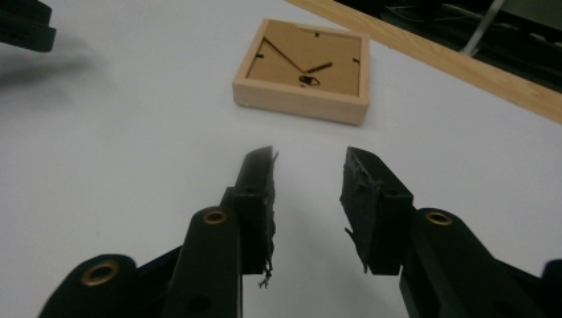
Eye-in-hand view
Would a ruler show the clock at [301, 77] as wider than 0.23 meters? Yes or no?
No
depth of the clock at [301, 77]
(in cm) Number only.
26.7
